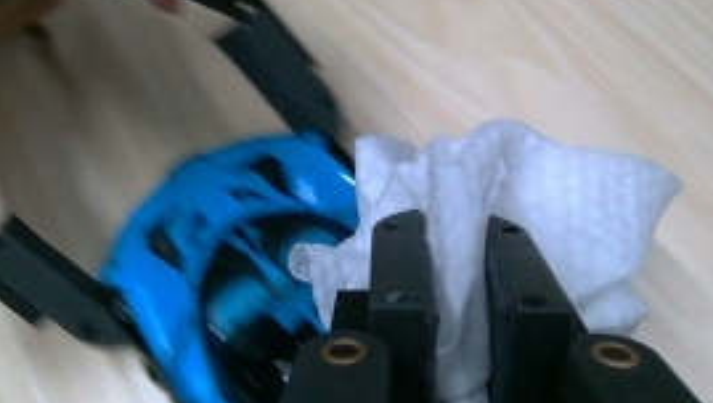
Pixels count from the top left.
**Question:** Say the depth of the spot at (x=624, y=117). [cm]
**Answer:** 17.1

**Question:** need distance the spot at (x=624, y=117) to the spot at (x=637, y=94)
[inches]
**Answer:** 0.4

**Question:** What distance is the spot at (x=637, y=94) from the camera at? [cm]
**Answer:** 17.5

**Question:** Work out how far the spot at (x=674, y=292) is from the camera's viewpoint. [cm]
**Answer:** 14.4

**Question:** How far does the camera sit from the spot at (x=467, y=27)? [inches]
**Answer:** 7.7

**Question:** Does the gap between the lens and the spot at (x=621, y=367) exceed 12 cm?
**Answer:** No.

